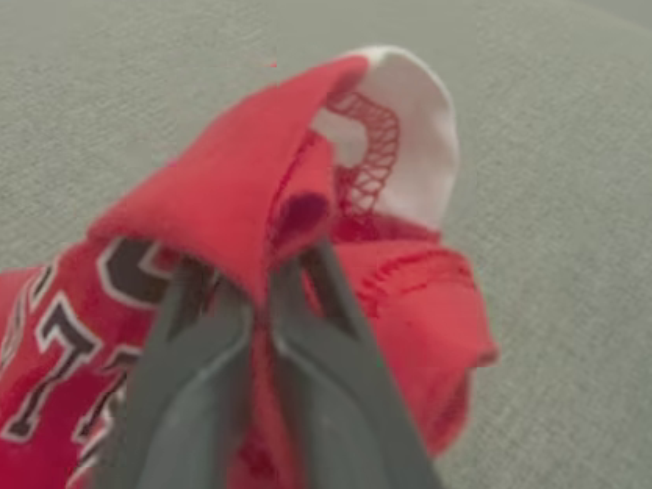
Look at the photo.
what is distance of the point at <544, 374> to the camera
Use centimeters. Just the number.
25
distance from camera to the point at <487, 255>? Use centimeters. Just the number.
29
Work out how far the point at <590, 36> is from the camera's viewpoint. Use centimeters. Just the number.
50
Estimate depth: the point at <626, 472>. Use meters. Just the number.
0.23
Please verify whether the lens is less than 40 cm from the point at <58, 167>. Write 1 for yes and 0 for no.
1
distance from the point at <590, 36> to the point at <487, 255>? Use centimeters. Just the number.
27
